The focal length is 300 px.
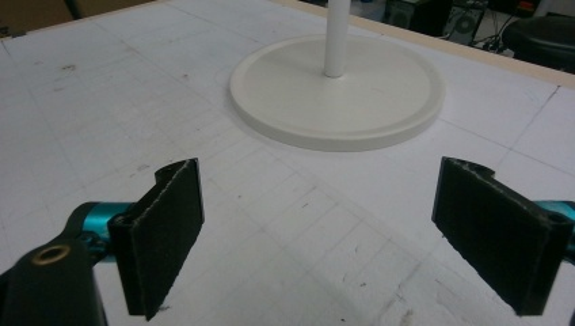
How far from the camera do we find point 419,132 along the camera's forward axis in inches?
9.29

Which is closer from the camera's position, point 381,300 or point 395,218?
point 381,300

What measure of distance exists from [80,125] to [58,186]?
0.079 metres

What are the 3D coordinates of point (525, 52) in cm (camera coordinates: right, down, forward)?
(70.9, -32.8, 87.1)

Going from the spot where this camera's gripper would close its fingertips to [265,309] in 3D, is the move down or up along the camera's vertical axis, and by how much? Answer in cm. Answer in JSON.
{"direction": "down", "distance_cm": 6.5}

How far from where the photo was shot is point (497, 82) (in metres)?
0.292

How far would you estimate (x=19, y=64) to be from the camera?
1.218ft

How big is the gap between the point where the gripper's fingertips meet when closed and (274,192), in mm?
90

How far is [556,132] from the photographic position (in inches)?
9.13

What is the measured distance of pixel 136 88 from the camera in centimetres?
31.2

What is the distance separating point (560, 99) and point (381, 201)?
0.217 m

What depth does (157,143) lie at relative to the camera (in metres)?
0.243

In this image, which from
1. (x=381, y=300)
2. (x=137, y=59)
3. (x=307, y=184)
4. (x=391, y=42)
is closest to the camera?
(x=381, y=300)

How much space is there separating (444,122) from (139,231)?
250mm

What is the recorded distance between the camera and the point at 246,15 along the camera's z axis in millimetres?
470

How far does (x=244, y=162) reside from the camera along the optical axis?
0.731 ft

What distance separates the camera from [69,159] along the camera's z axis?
233mm

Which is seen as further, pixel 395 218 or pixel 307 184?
pixel 307 184

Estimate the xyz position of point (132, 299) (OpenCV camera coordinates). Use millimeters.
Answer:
(-36, 32, 68)

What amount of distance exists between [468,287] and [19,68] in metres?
0.506

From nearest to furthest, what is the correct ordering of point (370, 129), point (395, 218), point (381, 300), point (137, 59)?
point (381, 300)
point (395, 218)
point (370, 129)
point (137, 59)

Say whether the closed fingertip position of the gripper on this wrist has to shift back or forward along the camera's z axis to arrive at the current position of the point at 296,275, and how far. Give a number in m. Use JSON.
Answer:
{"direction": "forward", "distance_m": 0.045}

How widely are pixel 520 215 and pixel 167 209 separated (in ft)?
0.285

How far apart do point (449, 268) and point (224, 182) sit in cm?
14.7

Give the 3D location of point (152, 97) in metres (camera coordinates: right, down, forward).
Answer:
(-0.137, -0.066, 0.298)

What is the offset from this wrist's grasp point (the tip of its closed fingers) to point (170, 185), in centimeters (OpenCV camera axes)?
(-4.1, 0.0, -3.0)

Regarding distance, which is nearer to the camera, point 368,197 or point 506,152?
point 368,197
